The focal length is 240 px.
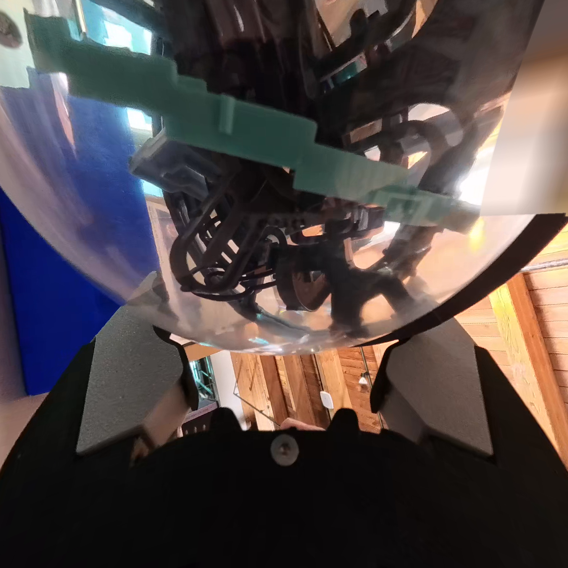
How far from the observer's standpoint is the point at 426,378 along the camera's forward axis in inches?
2.69

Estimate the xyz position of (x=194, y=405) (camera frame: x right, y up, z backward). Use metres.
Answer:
(-0.029, -0.039, -0.077)

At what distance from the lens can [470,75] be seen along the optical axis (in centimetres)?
4.1

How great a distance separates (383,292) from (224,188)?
0.046 metres

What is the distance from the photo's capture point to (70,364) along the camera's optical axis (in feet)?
0.235

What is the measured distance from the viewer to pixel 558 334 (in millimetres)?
1830

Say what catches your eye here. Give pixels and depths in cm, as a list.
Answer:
- curved shell [277,322]: 6.9 cm

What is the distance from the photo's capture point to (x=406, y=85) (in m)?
0.041

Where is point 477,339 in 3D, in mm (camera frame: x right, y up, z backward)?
(1847, -534, -2281)

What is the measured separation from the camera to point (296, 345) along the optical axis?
0.075 metres

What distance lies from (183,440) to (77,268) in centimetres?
5.0

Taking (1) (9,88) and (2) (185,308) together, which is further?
(2) (185,308)

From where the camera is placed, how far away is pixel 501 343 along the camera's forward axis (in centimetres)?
212.5

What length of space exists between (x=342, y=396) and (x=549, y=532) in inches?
171.25

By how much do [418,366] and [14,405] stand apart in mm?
244

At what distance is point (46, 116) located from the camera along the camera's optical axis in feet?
0.133
